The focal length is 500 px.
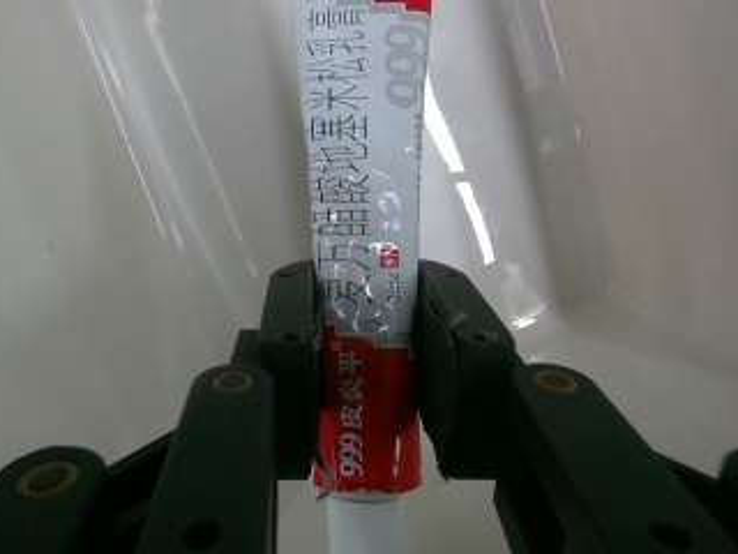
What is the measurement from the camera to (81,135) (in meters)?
0.165

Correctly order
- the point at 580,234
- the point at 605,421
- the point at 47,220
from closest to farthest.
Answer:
1. the point at 605,421
2. the point at 47,220
3. the point at 580,234

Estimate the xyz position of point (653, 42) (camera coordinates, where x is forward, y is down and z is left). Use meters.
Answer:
(0.173, -0.077, -0.093)

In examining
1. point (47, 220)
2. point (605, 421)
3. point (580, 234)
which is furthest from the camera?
point (580, 234)

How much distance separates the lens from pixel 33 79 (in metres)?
0.158

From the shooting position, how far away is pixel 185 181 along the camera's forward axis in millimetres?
177

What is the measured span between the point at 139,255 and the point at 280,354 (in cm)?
12.3

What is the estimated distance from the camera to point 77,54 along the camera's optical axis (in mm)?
163

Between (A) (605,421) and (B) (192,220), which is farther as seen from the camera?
(B) (192,220)

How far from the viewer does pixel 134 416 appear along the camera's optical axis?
0.594 ft

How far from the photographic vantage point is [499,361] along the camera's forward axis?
76 millimetres

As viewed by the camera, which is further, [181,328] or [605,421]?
[181,328]

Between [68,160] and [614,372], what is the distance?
0.211m

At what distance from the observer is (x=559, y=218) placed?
0.183 meters

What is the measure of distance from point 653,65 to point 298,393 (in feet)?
0.552

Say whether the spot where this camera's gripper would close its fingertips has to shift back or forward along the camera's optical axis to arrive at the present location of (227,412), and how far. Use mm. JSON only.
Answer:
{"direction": "back", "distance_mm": 49}

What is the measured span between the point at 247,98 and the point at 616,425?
15.3cm

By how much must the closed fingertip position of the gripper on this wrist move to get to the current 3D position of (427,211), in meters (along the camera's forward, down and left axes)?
(0.069, -0.030, -0.022)

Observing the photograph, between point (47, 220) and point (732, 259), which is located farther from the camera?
point (732, 259)

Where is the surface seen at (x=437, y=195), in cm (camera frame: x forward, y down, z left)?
(18.1, -2.9, -2.4)

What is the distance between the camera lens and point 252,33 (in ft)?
0.554

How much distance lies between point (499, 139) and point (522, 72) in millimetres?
23

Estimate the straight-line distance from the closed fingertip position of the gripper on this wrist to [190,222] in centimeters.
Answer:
9.6

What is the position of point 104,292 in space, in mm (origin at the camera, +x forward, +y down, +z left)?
(170, 5, 94)

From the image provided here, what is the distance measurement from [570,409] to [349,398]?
0.124ft

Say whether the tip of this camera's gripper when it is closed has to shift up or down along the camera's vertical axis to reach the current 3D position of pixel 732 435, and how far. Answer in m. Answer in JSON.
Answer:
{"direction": "down", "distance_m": 0.053}

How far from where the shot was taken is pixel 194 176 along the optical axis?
0.579 feet
